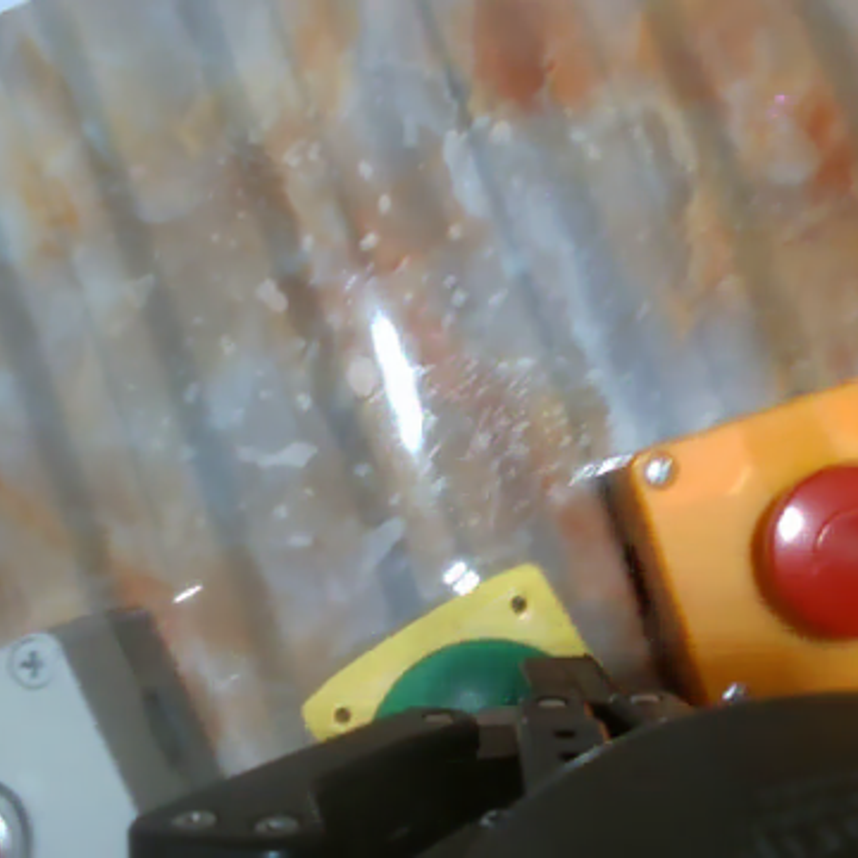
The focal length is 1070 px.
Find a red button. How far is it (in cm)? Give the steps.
Position in the image: (854, 556)
Opposite edges: (850, 465), (850, 637)
Size in pixels = 637 − 465 = 172 px
Physical size ≈ 3.9 cm
Distance from the camera = focal length × physical size / size in pixels = 1070 × 3.9 / 172 = 24.3 cm
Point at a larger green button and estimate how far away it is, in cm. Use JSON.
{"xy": [468, 678], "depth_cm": 22.7}
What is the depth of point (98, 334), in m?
0.349
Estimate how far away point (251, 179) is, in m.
0.348
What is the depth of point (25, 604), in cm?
34.3
